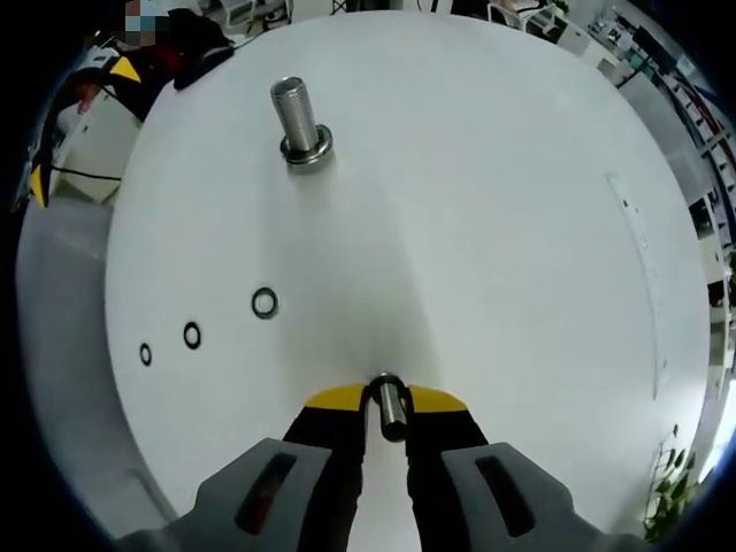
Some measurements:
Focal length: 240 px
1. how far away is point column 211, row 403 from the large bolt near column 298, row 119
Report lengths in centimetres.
18.5
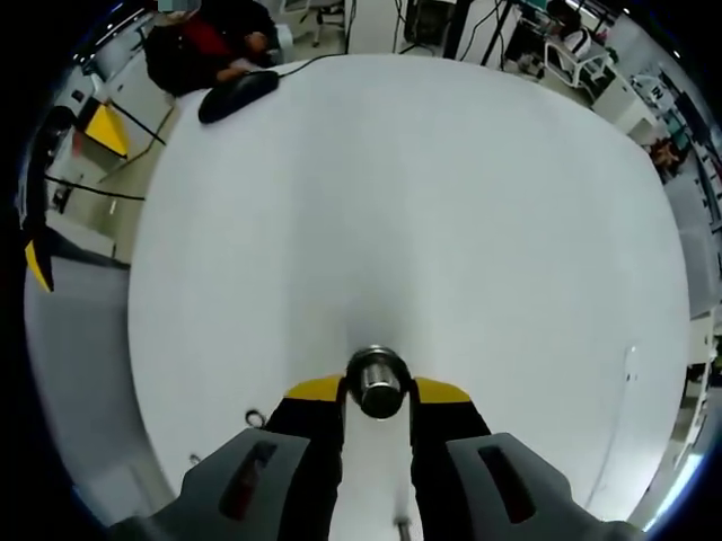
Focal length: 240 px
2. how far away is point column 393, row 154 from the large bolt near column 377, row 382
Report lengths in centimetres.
17.5
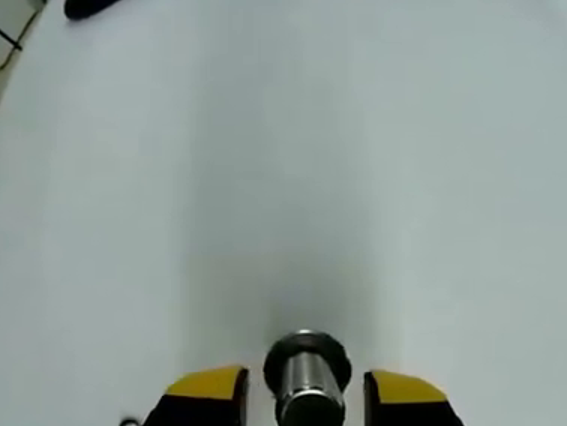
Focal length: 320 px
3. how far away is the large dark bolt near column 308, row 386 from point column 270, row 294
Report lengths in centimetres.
6.3
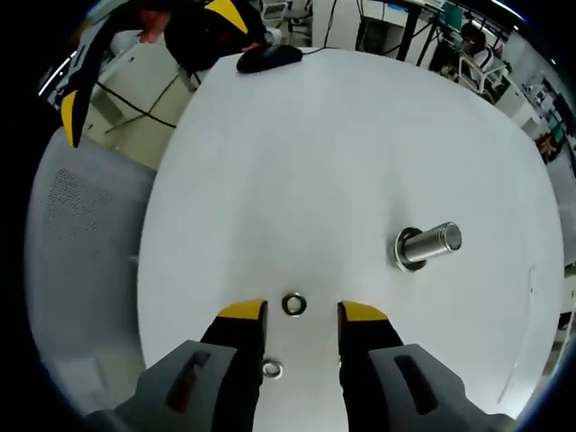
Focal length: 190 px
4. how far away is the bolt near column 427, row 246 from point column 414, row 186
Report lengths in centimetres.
8.9
